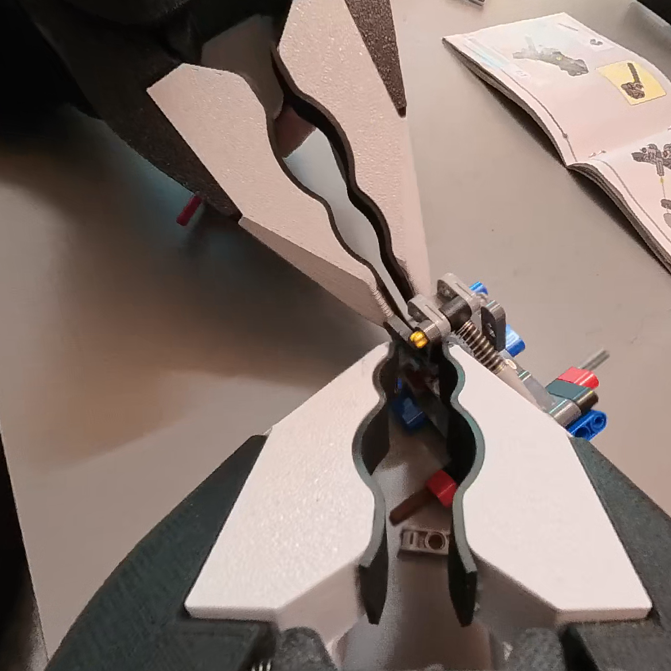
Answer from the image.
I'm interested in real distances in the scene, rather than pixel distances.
Straight-line distance, pixel 309,96 to pixel 324,601: 139 mm.
Straight-line distance, pixel 2,368 to pixel 53,66: 139 mm.
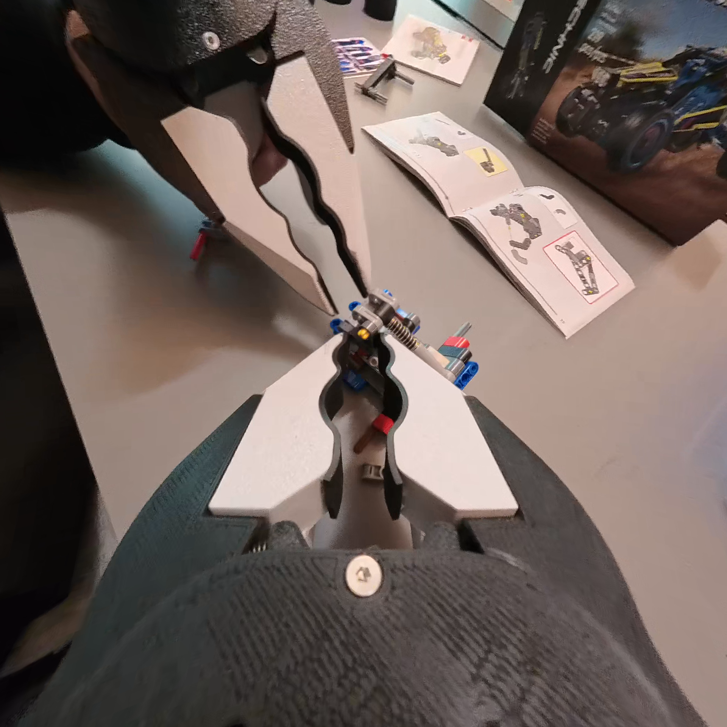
Straight-line distance, pixel 193,400 to pixel 679,544: 282 mm.
Straight-line distance, pixel 211,402 to pixel 203,178: 106 mm.
